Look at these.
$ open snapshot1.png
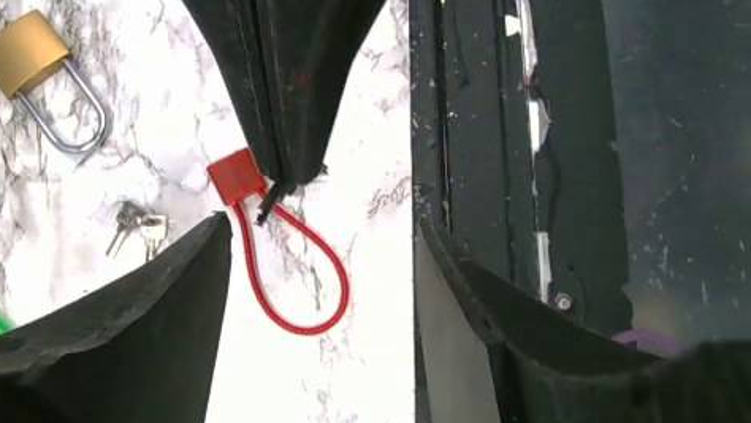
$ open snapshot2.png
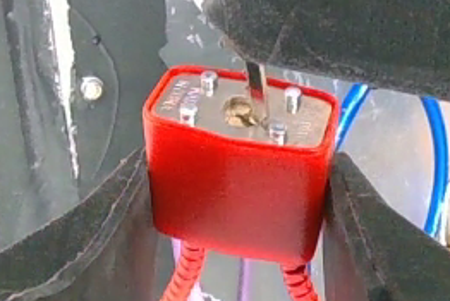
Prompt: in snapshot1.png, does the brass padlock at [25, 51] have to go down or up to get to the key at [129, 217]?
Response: Down

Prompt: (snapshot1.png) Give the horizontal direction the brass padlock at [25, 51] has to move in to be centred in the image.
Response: Right

